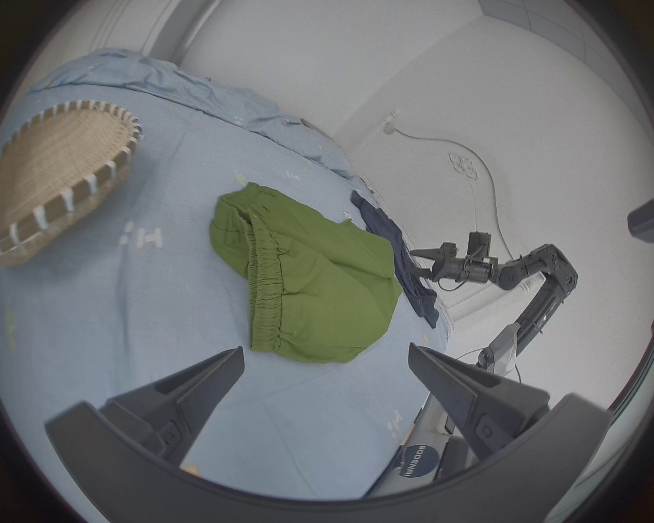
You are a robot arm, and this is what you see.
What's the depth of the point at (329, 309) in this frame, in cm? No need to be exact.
21

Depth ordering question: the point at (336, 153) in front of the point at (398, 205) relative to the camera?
Yes

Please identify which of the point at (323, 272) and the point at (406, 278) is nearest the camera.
point at (323, 272)

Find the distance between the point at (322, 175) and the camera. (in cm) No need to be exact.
68

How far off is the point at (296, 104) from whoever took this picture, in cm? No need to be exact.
121

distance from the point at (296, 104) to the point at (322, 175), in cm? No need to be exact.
118

